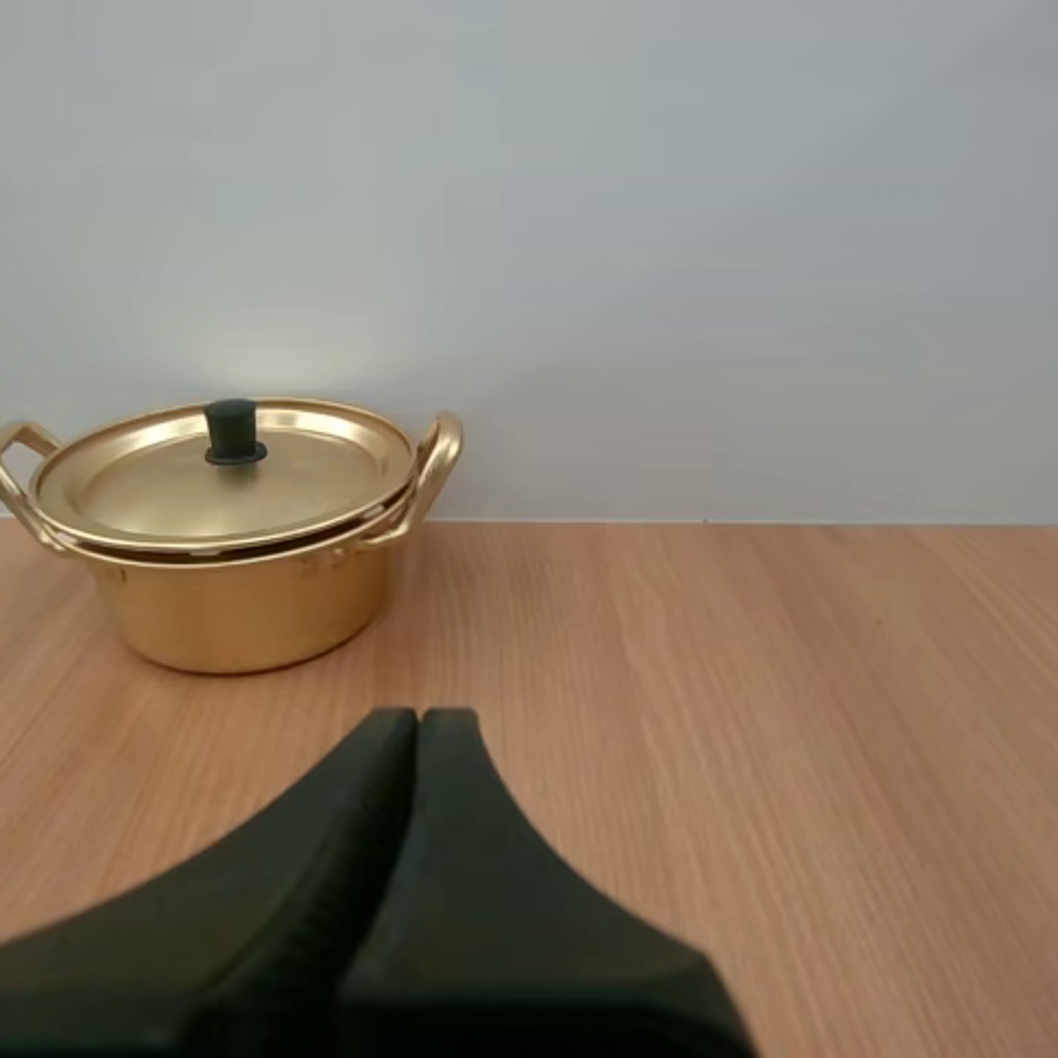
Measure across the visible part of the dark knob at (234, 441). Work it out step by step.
Physical size: about 3.0 cm
Endpoints: (233, 399), (236, 465)
Size in the image = sqrt((236 - 233)^2 + (465 - 399)^2) = 66 px
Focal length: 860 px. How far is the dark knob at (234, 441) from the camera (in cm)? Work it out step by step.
Depth = focal length * physical size / size in the image = 860 * 3.0 / 66 = 39.1 cm
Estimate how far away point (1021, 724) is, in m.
0.35
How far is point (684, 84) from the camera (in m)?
0.40
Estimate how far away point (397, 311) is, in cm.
45.2
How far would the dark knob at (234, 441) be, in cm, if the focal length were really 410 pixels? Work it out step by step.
Depth = focal length * physical size / size in the image = 410 * 3.0 / 66 = 18.6 cm
